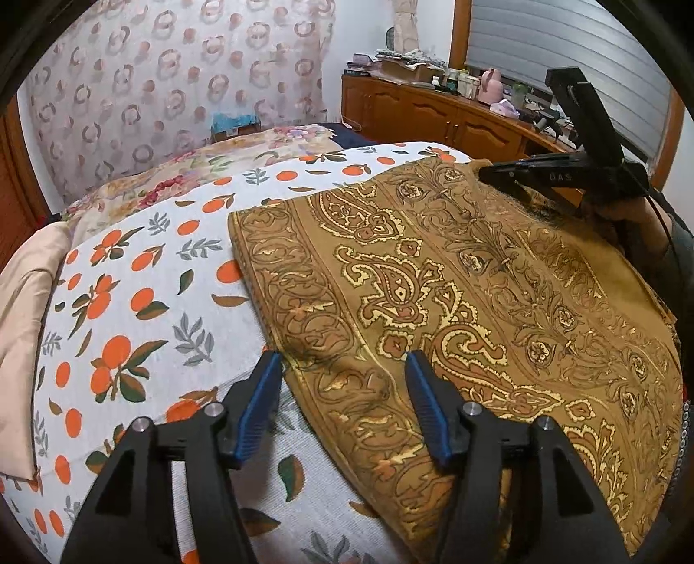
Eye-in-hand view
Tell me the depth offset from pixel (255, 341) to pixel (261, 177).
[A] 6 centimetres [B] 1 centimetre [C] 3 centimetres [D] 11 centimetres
[D] 11 centimetres
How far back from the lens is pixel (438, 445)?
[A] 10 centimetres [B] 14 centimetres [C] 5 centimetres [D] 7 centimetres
[D] 7 centimetres
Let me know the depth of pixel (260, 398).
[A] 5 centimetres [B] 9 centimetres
[B] 9 centimetres
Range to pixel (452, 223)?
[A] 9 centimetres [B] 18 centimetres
[B] 18 centimetres
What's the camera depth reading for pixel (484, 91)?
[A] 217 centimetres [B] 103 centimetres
[B] 103 centimetres
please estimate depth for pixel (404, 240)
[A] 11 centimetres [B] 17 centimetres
[B] 17 centimetres
